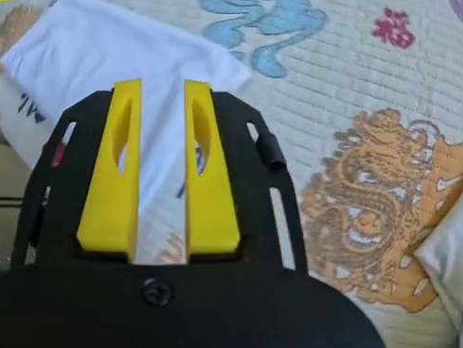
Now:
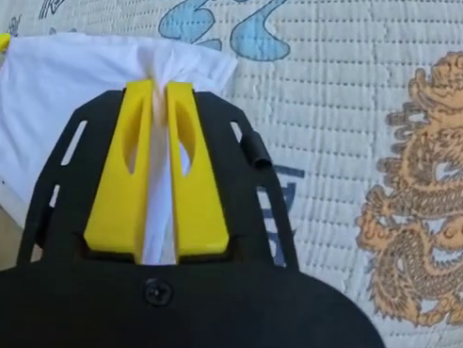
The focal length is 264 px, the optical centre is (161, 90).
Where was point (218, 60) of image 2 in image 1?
[240, 68]
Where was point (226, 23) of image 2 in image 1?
[251, 44]
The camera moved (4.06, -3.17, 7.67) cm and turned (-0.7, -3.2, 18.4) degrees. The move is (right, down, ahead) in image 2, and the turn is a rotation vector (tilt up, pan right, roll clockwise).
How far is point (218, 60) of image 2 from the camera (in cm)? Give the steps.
Same point in image 1: (240, 68)
Lens distortion: small
Without the rotation = (240, 68) rotated by (0.7, 3.2, -18.4) degrees = (244, 38)
Parallax in x = 244 - 218 = 26 px
Pixels from centre = 244 - 161 = 83 px
Depth = (focal length × move right - pixels from centre × move ahead) / parallax = (264 × 4.06 - 83 × 7.67) / 26 = (1071.84 - 636.61) / 26 = 435.23 / 26 = 16.7 cm
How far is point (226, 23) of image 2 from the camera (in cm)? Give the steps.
Same point in image 1: (251, 44)
Lens distortion: small
Without the rotation = (251, 44) rotated by (0.7, 3.2, -18.4) degrees = (248, 11)
Parallax in x = 248 - 226 = 22 px
Pixels from centre = 248 - 161 = 87 px
Depth = (focal length × move right - pixels from centre × move ahead) / parallax = (264 × 4.06 - 87 × 7.67) / 22 = (1071.84 - 667.29) / 22 = 404.55 / 22 = 18.4 cm
